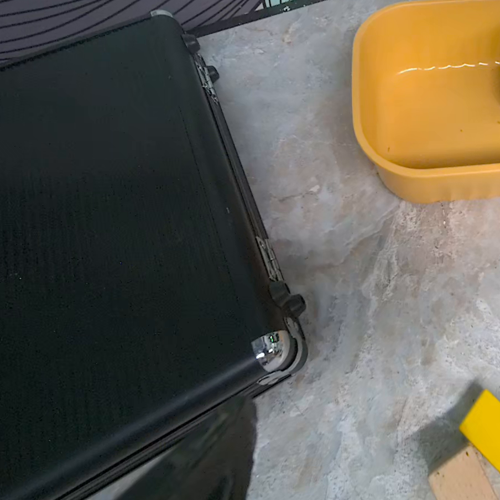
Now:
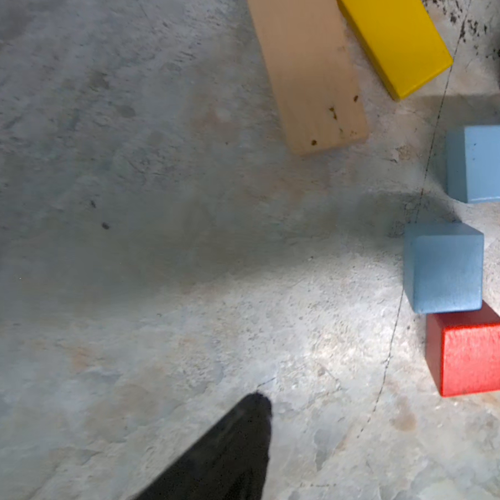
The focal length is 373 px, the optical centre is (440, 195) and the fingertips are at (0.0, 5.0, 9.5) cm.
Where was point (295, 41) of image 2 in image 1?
out of view
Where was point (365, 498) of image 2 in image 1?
out of view
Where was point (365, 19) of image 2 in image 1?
[497, 458]
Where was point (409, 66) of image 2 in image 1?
out of view
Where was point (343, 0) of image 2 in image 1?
[482, 452]
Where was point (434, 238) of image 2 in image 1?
out of view
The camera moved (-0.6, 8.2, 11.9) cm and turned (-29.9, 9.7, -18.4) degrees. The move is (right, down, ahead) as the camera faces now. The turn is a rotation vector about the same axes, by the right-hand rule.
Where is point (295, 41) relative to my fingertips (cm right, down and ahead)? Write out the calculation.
In image 1: out of view, so can't triangulate
Depth ≈ 13.1 cm
Right of the camera ≈ -5.1 cm
Down from the camera ≈ -5.1 cm
From the fingertips = (right, down, depth) - fingertips = (-5.1, -5.1, 13.1) - (0.0, 5.0, 9.5) = (-5.1, -10.1, 3.6) cm
If I closed now, would that point be between the fingertips? no
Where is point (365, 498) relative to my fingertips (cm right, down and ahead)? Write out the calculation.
In image 1: out of view, so can't triangulate
Depth ≈ 18.3 cm
Right of the camera ≈ -3.7 cm
Down from the camera ≈ 14.0 cm
From the fingertips = (right, down, depth) - fingertips = (-3.7, 14.0, 18.3) - (0.0, 5.0, 9.5) = (-3.7, 9.0, 8.8) cm
If I closed now, would that point be between the fingertips? no
